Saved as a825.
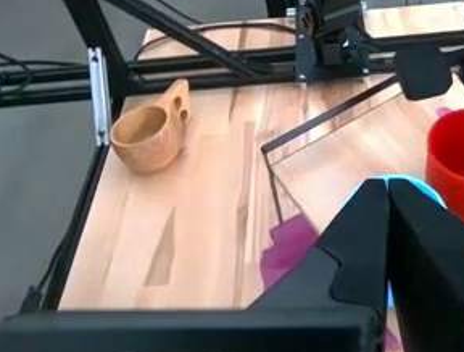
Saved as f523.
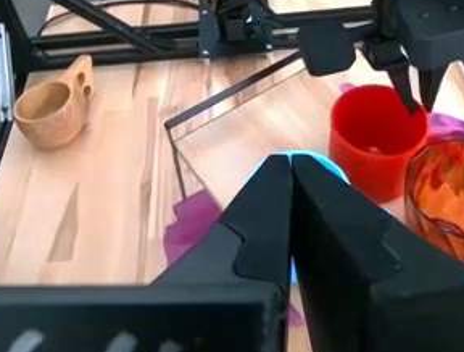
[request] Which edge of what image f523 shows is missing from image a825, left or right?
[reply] right
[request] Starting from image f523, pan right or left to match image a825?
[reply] left
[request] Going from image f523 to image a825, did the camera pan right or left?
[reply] left
